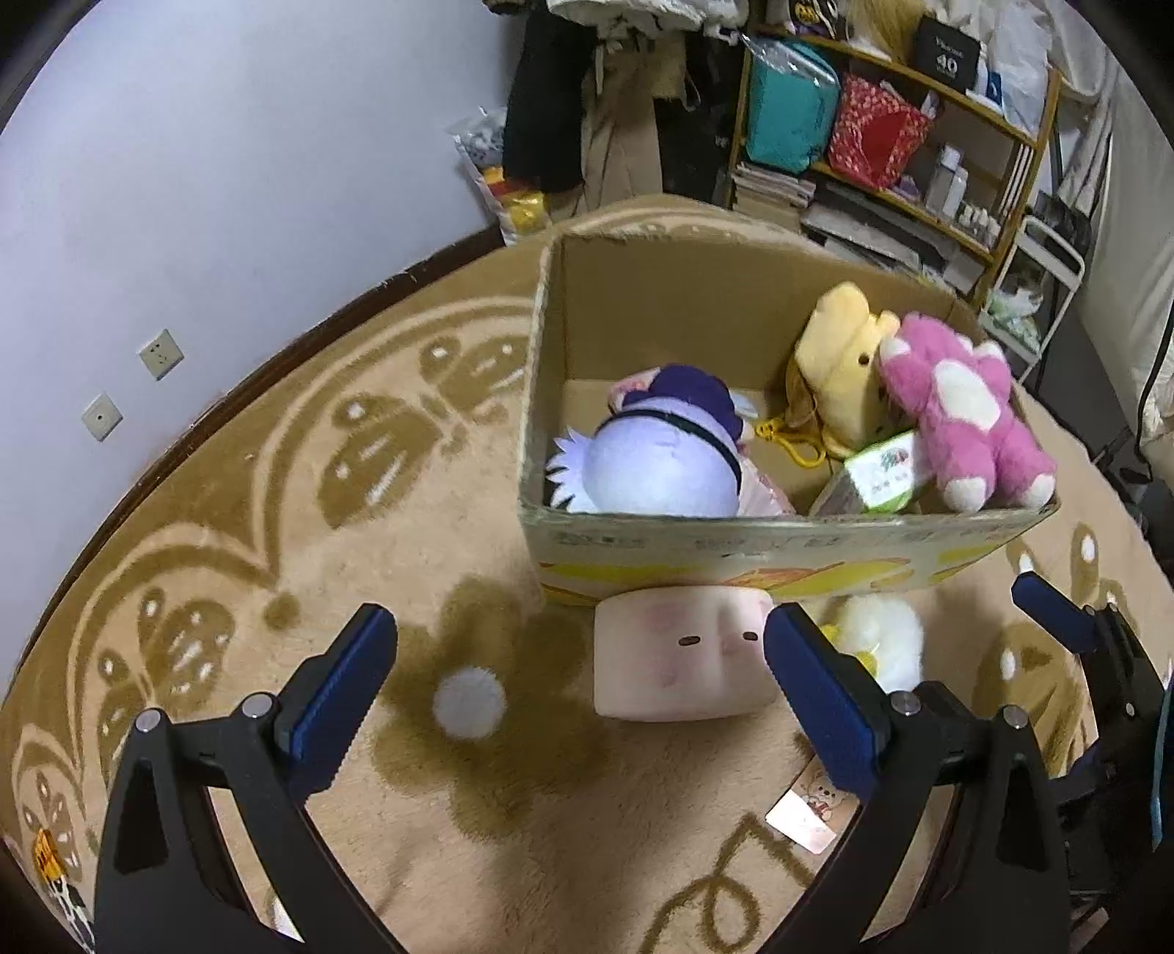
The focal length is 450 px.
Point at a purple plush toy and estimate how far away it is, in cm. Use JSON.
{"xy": [662, 455], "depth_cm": 16.8}
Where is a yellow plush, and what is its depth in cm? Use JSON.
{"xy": [841, 339], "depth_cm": 19.5}
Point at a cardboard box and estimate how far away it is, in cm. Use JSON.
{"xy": [625, 303], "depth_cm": 22.5}
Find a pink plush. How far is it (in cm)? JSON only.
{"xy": [955, 385], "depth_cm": 14.9}
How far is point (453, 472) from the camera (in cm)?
25.1
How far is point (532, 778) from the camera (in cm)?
16.9
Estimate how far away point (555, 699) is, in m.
0.191
